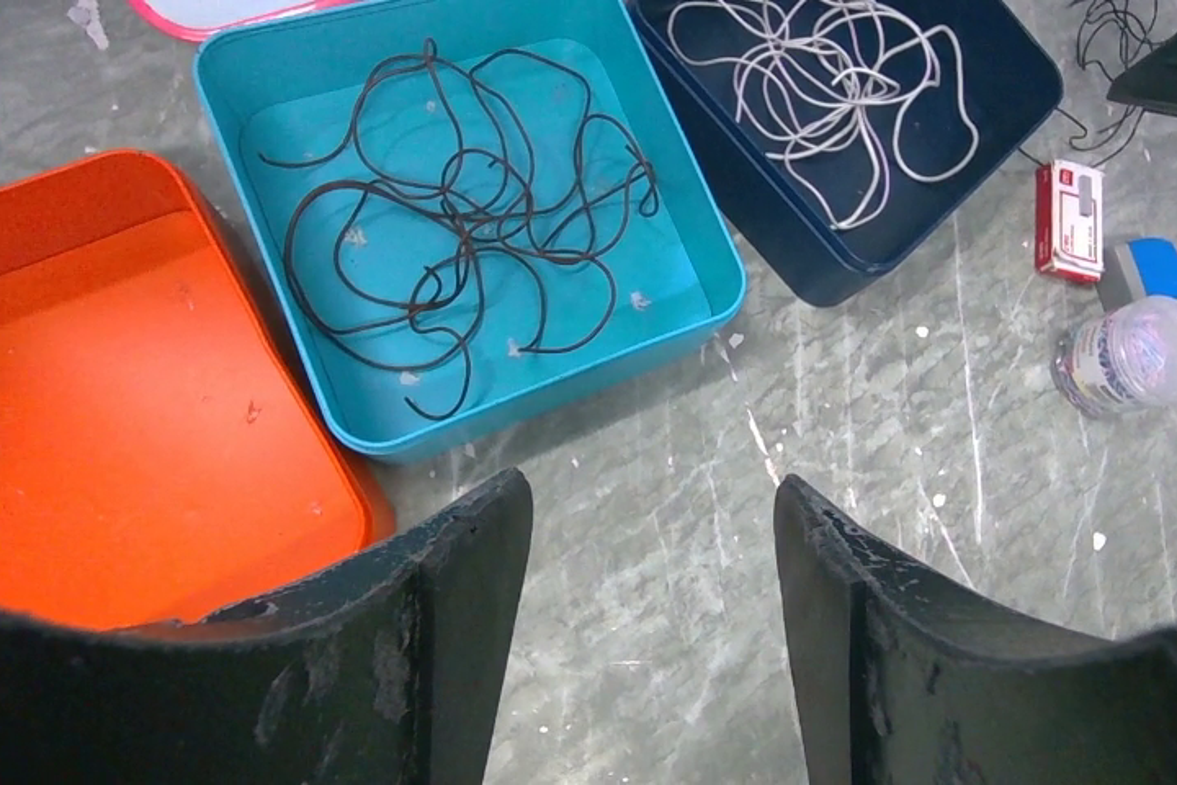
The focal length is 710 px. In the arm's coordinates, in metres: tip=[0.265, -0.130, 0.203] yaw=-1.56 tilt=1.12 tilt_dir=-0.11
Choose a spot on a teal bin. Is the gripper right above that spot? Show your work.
Teal bin: at (280, 69)
Where the gripper would land: (560, 518)
Gap right in the picture ≈ -0.137 m
Gap up in the picture ≈ 0.191 m
Picture right, in the arm's axes = (cos(yaw), sin(yaw)) = (cos(-1.56), sin(-1.56)) = (0.011, -1.000)
Picture up, in the arm's axes = (-sin(yaw), cos(yaw)) = (1.000, 0.011)
Move = gap right × picture right + gap up × picture up = -0.137 × (0.011, -1.000) + 0.191 × (1.000, 0.011) = (0.189, 0.139) m
Target = tip + move = (0.265, -0.130) + (0.189, 0.139) = (0.454, 0.009) m
Distance to move = √(0.189² + 0.139²) = 0.235 m
Lined up (within 0.02 m)? 0.235 ≥ 0.02, so no
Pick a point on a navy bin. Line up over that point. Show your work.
Navy bin: at (827, 262)
Where the gripper would land: (560, 518)
Gap right in the picture ≈ 0.118 m
Gap up in the picture ≈ 0.124 m
Picture right, in the arm's axes = (cos(yaw), sin(yaw)) = (cos(-1.56), sin(-1.56)) = (0.011, -1.000)
Picture up, in the arm's axes = (-sin(yaw), cos(yaw)) = (1.000, 0.011)
Move = gap right × picture right + gap up × picture up = 0.118 × (0.011, -1.000) + 0.124 × (1.000, 0.011) = (0.125, -0.117) m
Target = tip + move = (0.265, -0.130) + (0.125, -0.117) = (0.390, -0.247) m
Distance to move = √(0.125² + (-0.117)²) = 0.171 m
Already lined up (within 0.02 m)? 0.171 ≥ 0.02, so no
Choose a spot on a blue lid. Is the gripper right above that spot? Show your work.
Blue lid: at (1156, 254)
Where the gripper would land: (560, 518)
Gap right in the picture ≈ 0.351 m
Gap up in the picture ≈ 0.166 m
Picture right, in the arm's axes = (cos(yaw), sin(yaw)) = (cos(-1.56), sin(-1.56)) = (0.011, -1.000)
Picture up, in the arm's axes = (-sin(yaw), cos(yaw)) = (1.000, 0.011)
Move = gap right × picture right + gap up × picture up = 0.351 × (0.011, -1.000) + 0.166 × (1.000, 0.011) = (0.170, -0.349) m
Target = tip + move = (0.265, -0.130) + (0.170, -0.349) = (0.435, -0.479) m
Distance to move = √(0.170² + (-0.349)²) = 0.388 m
Lined up (within 0.02 m)? 0.388 ≥ 0.02, so no
